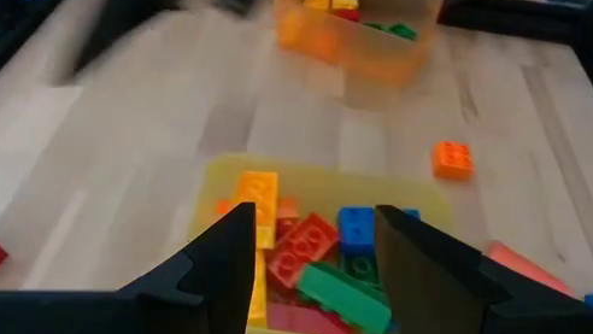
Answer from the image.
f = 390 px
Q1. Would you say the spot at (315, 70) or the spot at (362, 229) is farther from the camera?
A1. spot at (315, 70)

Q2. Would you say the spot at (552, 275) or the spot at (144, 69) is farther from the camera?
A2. spot at (144, 69)

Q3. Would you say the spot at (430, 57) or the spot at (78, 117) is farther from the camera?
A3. spot at (430, 57)

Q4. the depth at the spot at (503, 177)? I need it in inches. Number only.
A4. 16

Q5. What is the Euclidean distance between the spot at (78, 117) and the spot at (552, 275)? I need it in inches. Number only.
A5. 18

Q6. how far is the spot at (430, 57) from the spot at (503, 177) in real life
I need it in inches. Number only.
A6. 8

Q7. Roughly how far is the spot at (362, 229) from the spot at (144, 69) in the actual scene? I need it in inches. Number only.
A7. 12

